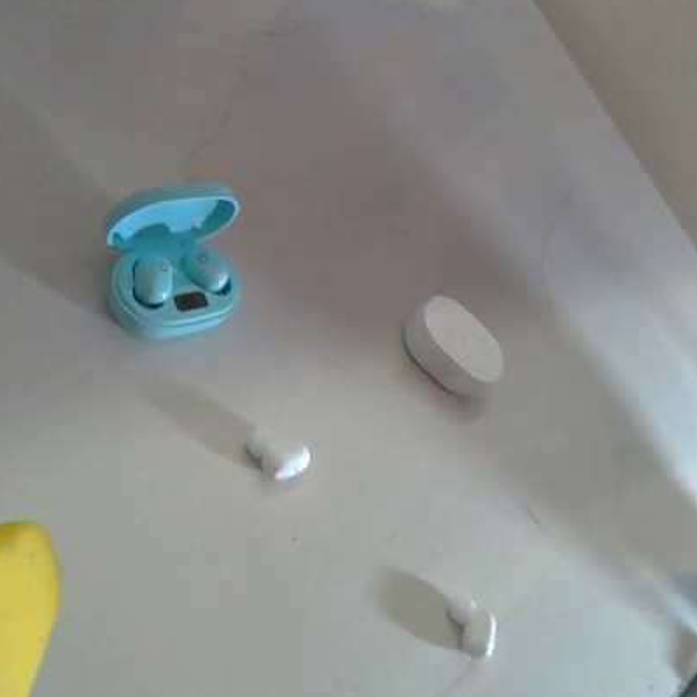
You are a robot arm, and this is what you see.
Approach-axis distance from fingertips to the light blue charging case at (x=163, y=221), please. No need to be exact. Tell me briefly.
Around 215 mm forward.

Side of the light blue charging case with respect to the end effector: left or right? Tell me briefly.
Confirmed: left.

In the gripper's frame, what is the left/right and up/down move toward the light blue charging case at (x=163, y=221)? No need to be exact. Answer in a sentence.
It's 101 mm left and 28 mm down in the gripper's frame.

